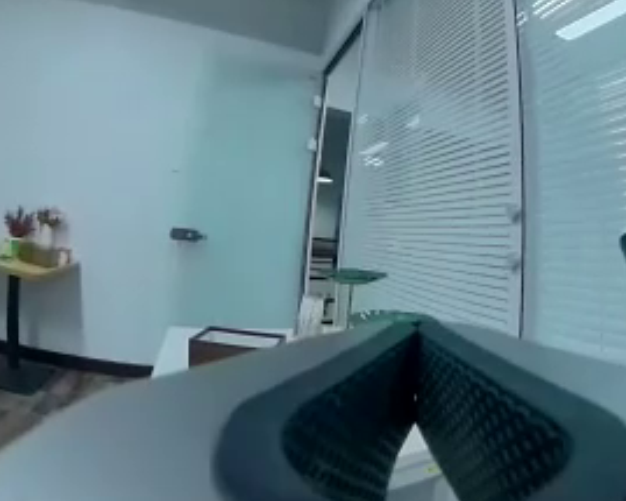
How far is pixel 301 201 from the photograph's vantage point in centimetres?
269.7

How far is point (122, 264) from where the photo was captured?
2.503 m

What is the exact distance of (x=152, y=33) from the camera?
238.7 cm

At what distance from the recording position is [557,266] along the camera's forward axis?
0.545 metres

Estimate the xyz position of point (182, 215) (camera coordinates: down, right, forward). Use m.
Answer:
(-0.221, -0.926, 2.549)

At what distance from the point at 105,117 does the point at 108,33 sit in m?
0.670

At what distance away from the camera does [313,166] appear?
2699 millimetres

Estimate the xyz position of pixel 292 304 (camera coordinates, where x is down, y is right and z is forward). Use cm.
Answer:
(39.8, -15.8, 273.5)

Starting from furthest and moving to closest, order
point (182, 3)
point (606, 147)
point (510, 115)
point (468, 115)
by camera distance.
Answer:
point (182, 3) → point (468, 115) → point (510, 115) → point (606, 147)

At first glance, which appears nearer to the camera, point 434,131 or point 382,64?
point 434,131

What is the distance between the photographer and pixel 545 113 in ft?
1.813

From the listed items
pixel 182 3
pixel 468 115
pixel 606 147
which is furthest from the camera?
pixel 182 3

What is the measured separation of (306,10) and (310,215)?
176.5 centimetres

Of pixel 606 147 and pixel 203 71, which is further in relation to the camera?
pixel 203 71

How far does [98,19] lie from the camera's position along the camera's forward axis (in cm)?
229.6

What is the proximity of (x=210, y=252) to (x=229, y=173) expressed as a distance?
576mm

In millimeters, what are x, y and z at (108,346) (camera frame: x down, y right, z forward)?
(710, -1454, 2524)

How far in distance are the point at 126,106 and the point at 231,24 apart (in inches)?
40.24

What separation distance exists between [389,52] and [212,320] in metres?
2.133

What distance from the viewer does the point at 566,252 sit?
0.526 metres

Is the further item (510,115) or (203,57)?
(203,57)

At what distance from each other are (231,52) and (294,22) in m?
0.603

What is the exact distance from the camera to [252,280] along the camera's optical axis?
267.3 centimetres
